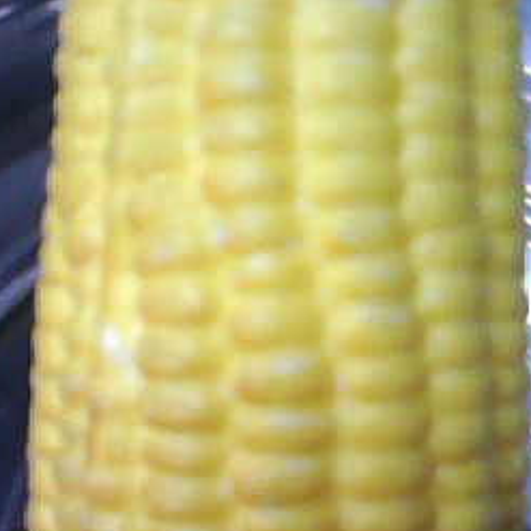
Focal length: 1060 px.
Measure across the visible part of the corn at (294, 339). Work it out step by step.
Physical size ≈ 4.1 cm
Edges: (35, 339), (523, 339)
Size in the image = 523 - 35 = 488 px
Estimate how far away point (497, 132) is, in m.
0.09
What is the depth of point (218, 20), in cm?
8.1
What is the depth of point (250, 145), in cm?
8.0
